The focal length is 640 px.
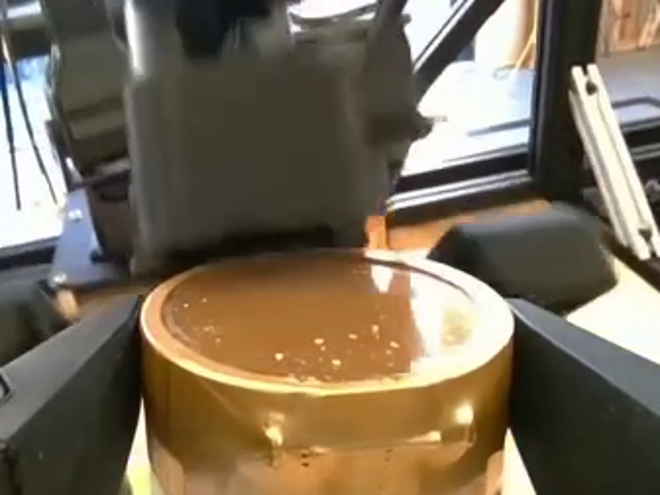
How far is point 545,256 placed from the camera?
0.560 ft

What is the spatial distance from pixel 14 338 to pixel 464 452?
10.5 cm

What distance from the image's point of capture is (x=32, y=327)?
142 millimetres

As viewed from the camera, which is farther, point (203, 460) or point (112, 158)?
point (112, 158)

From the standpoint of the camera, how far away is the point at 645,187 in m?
0.593

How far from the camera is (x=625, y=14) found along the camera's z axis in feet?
10.898

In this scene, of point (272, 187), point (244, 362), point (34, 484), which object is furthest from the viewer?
point (272, 187)

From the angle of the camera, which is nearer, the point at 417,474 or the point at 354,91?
the point at 417,474

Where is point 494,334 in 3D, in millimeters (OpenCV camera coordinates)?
(22, 12, 92)

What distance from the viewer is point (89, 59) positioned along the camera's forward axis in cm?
41.4

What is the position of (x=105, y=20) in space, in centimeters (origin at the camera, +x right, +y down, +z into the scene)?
(-15.5, -15.7, 41.6)

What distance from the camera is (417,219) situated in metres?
0.547

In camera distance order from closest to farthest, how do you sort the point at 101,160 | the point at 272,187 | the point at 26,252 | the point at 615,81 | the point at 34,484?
the point at 34,484
the point at 272,187
the point at 101,160
the point at 26,252
the point at 615,81

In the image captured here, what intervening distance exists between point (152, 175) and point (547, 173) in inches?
19.22

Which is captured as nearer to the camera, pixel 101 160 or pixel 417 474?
pixel 417 474

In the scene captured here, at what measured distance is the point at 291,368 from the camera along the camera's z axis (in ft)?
0.269

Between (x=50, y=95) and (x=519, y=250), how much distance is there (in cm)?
35.0

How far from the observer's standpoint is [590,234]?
0.175 metres

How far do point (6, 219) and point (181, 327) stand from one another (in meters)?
0.553

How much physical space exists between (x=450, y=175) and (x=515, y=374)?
50.2cm

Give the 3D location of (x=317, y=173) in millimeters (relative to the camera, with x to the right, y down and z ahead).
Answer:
(-3, -14, 121)

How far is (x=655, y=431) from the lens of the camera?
7.1 cm

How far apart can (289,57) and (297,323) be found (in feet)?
0.173
